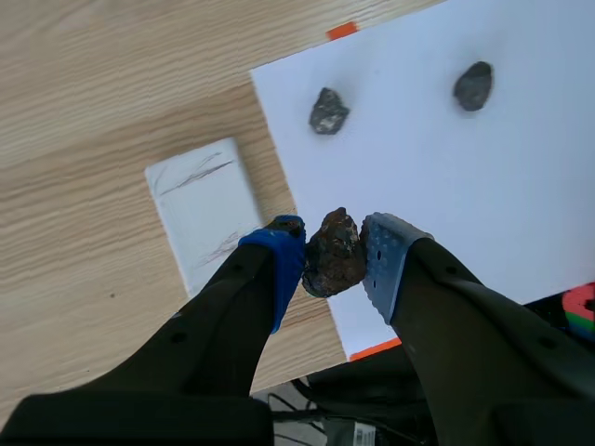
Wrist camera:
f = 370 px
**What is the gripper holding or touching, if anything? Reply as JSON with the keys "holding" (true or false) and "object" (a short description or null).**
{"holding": true, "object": "brown rock"}

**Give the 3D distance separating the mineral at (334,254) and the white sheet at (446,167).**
Straight line: 15.4 centimeters.

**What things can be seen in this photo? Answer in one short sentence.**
A gripper, three small rocks, a white sheet, a white tile with grey marks, orange tape and some dark cables are on or by a wooden table.

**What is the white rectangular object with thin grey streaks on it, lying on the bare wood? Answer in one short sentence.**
It looks like a streak plate, a white tile used for testing minerals.

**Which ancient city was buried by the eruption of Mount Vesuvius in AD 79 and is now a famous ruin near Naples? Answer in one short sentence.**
The city was Pompeii.

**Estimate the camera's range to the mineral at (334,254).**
Maybe 12.8 centimeters.

